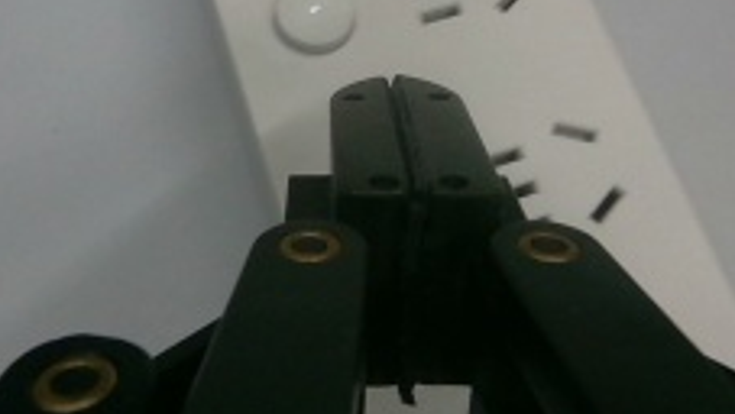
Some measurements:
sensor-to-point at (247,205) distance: 5.8 inches
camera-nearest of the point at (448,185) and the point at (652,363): The point at (652,363)
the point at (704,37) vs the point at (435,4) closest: The point at (435,4)
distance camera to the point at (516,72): 5.0 inches
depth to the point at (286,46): 5.0 inches
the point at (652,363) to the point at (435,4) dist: 3.4 inches
